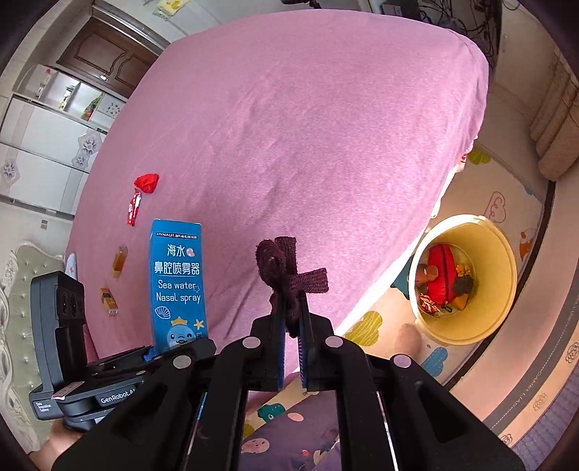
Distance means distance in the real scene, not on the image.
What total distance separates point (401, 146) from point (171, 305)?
0.965 feet

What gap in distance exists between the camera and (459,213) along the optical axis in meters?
0.588

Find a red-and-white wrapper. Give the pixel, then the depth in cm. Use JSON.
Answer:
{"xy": [133, 210], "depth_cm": 50.1}

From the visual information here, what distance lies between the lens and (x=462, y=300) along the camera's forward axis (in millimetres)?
514

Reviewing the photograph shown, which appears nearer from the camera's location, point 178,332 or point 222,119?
point 178,332

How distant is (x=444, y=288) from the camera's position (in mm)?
542

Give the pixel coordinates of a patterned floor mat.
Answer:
(507,210)

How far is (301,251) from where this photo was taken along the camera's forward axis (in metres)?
0.264

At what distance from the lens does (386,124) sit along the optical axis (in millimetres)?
232

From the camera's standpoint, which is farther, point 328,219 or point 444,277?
point 444,277

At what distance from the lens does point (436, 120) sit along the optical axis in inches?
8.34

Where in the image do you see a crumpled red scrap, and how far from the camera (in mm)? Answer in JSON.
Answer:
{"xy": [147, 182], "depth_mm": 441}

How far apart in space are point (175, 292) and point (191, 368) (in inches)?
4.32

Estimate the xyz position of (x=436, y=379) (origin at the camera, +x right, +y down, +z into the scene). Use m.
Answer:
(0.504, 0.460, 0.525)

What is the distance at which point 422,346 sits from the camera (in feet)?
1.901

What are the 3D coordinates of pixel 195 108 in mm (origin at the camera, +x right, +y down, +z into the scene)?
(-237, -346, 458)

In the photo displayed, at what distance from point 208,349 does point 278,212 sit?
0.190m

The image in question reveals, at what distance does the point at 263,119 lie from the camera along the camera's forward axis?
1.097 ft

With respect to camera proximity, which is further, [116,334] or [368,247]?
[116,334]

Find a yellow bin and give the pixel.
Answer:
(503, 275)

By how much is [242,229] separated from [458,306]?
66.1 cm

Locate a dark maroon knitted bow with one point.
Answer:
(290, 272)
